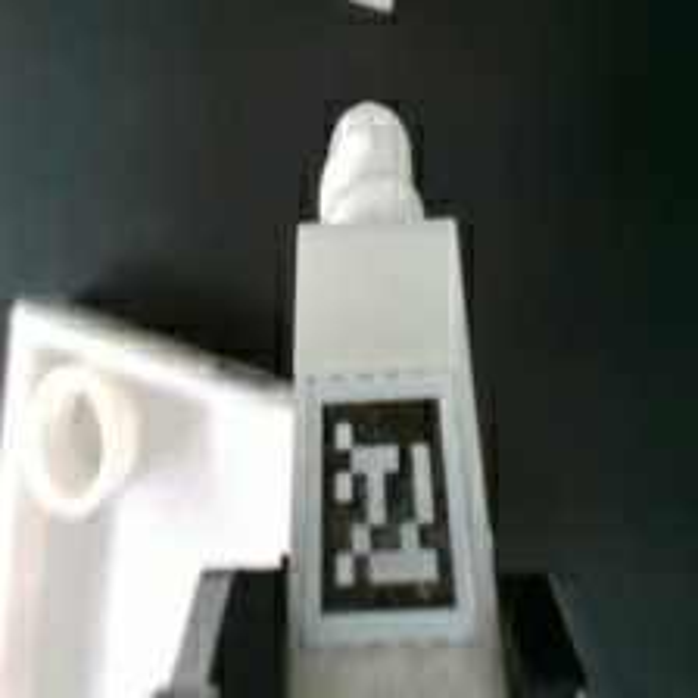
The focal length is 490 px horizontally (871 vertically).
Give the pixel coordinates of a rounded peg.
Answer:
[369,157]

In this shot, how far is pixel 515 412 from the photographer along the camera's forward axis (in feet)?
0.707

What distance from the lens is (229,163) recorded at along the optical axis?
21.0cm

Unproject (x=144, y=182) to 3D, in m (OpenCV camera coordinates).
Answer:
(-0.089, -0.039, 0.210)

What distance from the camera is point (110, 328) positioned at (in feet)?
0.675

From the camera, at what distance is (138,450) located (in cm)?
21.2

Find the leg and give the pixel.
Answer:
(381, 375)

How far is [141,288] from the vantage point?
0.692 feet

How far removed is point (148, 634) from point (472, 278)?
0.165m

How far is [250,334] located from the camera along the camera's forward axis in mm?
212

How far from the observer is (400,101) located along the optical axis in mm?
210

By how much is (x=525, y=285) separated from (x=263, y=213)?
11.4cm

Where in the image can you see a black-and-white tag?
(381, 493)

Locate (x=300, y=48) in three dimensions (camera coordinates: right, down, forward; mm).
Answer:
(-23, -70, 209)

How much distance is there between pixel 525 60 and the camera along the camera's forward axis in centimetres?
21.1

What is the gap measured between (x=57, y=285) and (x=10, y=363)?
2.8 cm

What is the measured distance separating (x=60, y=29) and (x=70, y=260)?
54 mm
